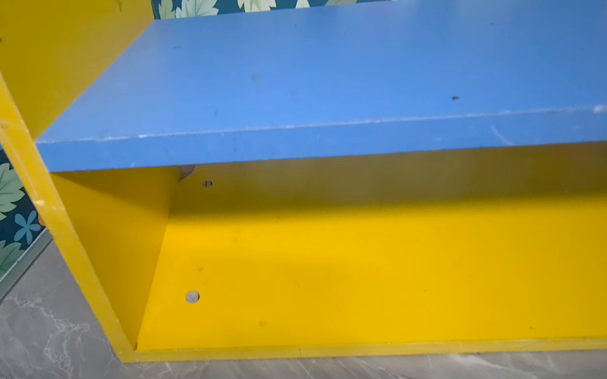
Query: camera to the spot at pixel (253, 4) longer than camera to the spot at pixel (86, 369)?
A: Yes
B: No
Result: A
Query: Depth reading at the spot at pixel (295, 117)?
A: 11.7 cm
B: 7.6 cm
Result: A
Query: What's the camera depth reading for the spot at pixel (330, 60)?
A: 9.1 cm
B: 4.9 cm
C: 30.8 cm
D: 16.7 cm
Result: D
Query: Depth estimate for the spot at pixel (163, 103), please.
A: 12.7 cm
B: 7.5 cm
C: 4.5 cm
Result: A
